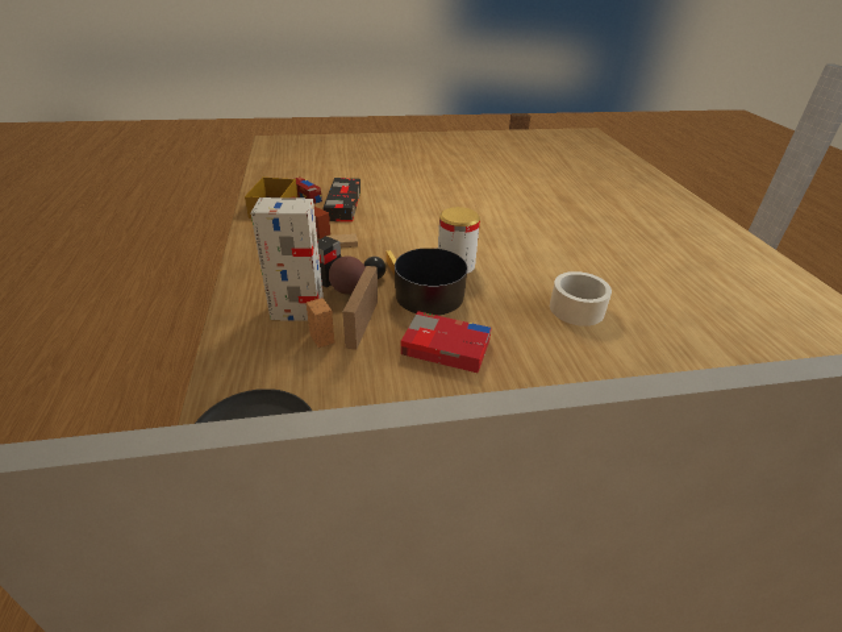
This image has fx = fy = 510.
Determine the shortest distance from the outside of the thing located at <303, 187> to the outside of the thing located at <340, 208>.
2.1 cm.
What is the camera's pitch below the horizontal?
37 degrees.
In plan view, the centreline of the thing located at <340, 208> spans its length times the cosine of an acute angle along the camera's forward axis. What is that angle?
1 degree.
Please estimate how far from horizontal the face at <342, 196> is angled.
0 degrees.
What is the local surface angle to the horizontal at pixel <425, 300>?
88 degrees.
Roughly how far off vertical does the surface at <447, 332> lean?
90 degrees.
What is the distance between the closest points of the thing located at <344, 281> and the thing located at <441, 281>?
4.9 cm.
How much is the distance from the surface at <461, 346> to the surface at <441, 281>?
21.9 cm.
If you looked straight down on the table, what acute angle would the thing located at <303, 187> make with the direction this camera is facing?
45 degrees.
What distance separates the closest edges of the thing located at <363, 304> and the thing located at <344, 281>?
1.2 cm.
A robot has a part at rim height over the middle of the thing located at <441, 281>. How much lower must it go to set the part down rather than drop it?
5.9 cm.
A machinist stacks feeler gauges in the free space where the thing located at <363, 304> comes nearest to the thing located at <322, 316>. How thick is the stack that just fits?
2.0 cm.
